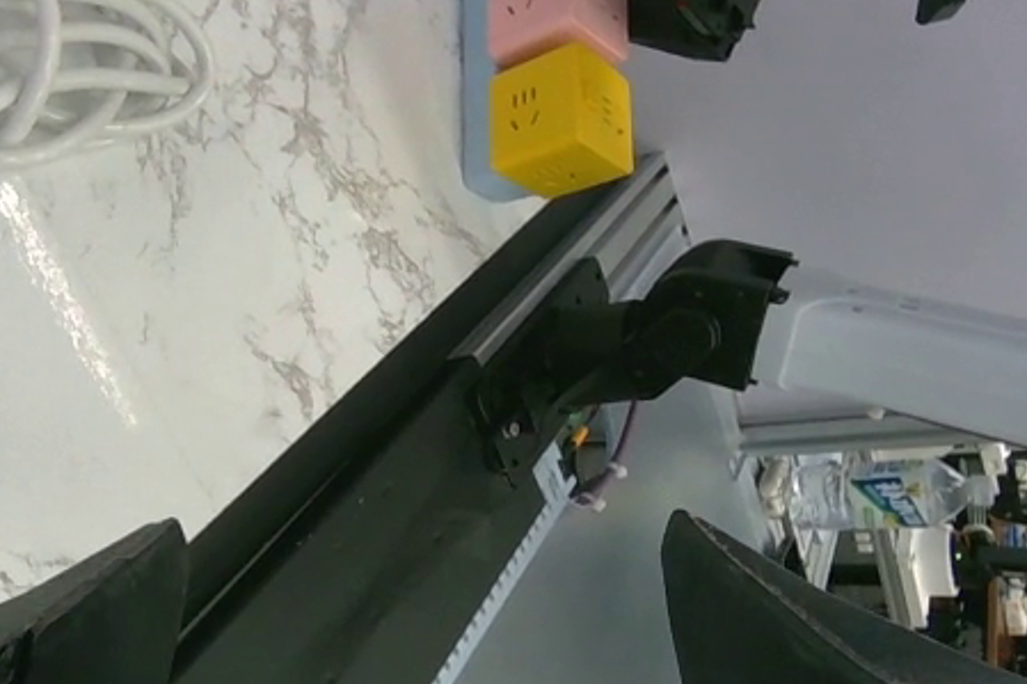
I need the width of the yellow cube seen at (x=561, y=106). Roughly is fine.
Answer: 0.08 meters
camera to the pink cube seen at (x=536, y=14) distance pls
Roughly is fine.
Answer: Roughly 0.50 meters.
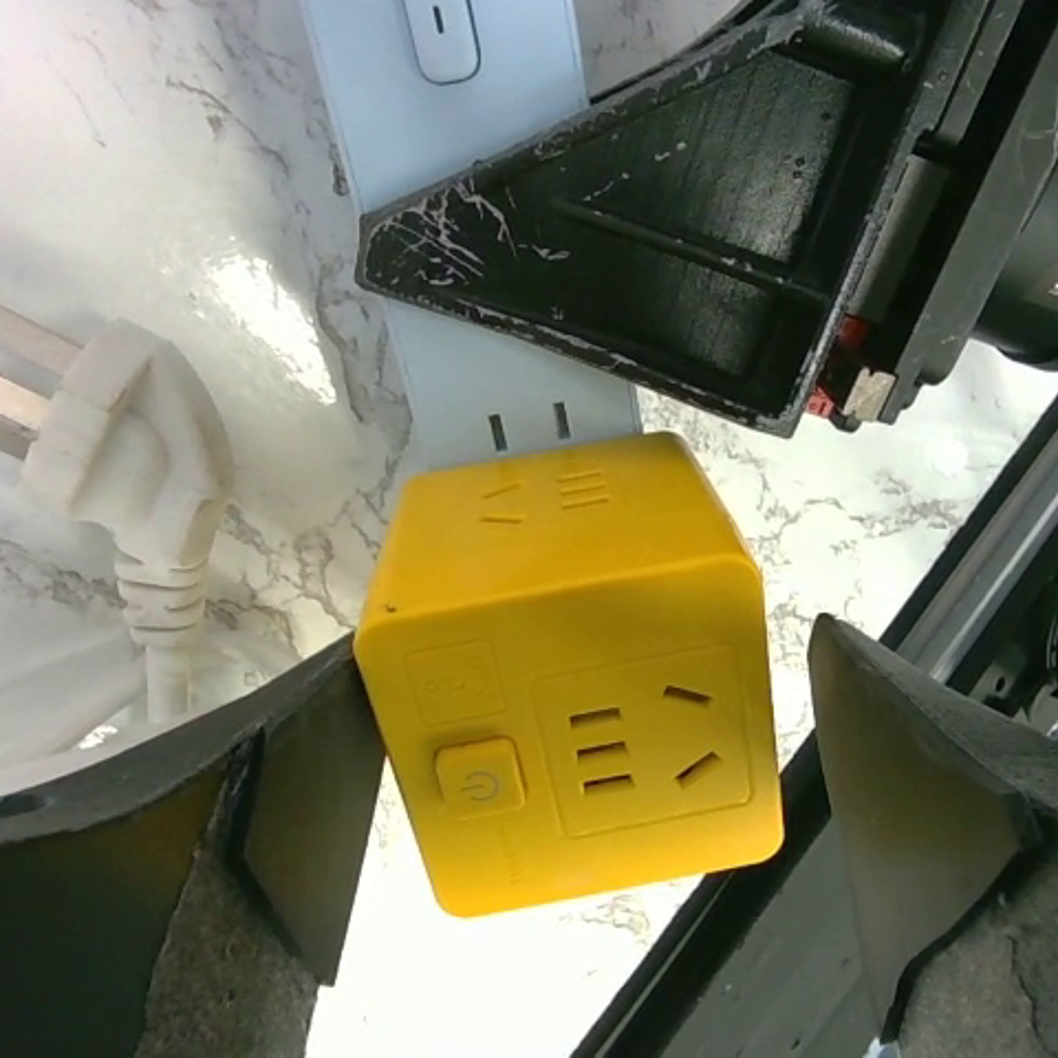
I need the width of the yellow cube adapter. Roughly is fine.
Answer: 0.06 meters
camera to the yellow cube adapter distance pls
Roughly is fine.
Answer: Roughly 0.12 meters.
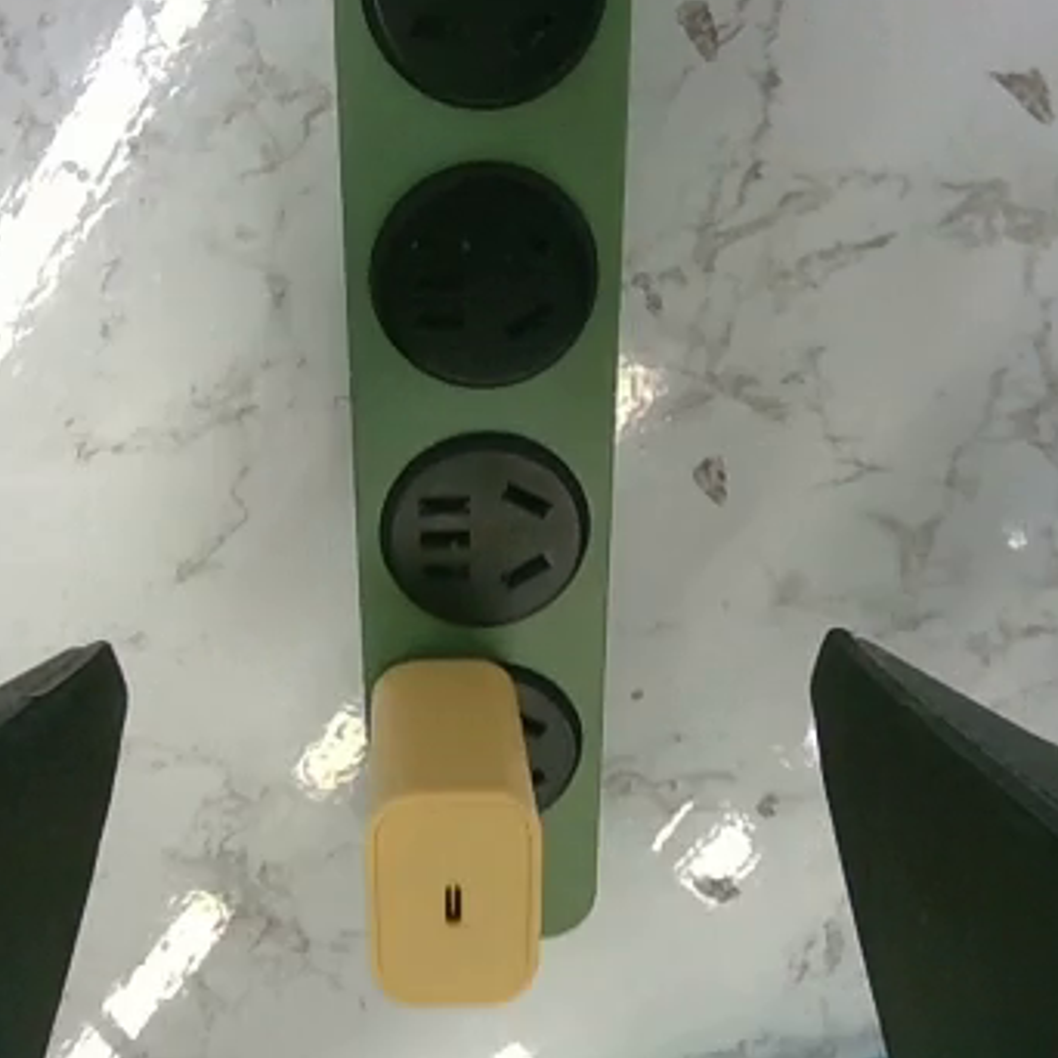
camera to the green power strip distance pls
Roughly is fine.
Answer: Roughly 0.19 meters.
